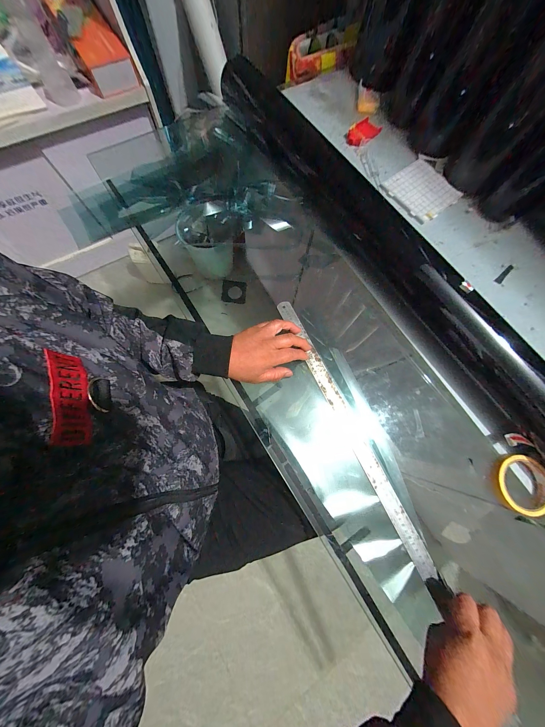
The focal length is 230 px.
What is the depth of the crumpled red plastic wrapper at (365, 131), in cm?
58.6
